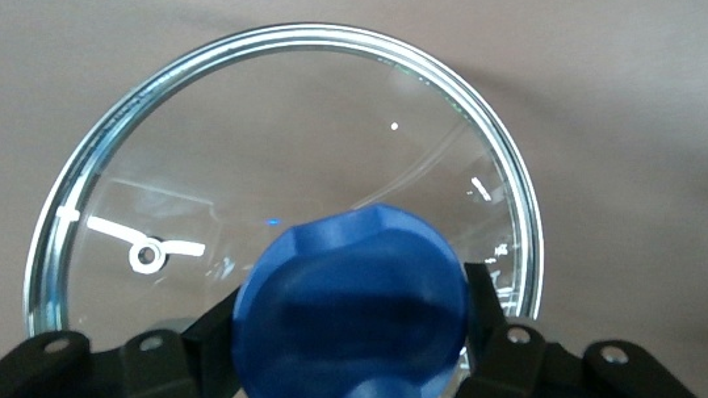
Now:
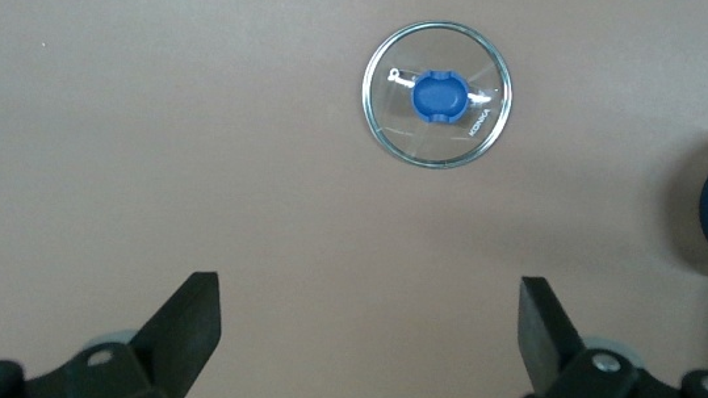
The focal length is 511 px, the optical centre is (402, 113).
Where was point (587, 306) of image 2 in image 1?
out of view
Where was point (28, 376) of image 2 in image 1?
on the gripper
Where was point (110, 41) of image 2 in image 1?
out of view
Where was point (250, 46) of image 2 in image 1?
out of view
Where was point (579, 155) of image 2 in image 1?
[669, 213]
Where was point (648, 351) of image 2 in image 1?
out of view
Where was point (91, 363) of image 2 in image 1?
on the gripper
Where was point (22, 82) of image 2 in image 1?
out of view
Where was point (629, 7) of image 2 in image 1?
out of view
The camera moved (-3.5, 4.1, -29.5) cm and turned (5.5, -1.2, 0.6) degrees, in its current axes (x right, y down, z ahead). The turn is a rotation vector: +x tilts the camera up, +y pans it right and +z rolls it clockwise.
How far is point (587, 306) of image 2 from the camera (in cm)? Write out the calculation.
Same point in image 1: out of view, so can't triangulate
Depth ~ 61.2 cm
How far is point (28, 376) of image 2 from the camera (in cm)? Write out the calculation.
Same point in image 1: it moves with the camera, so can't triangulate
Depth ~ 62.0 cm
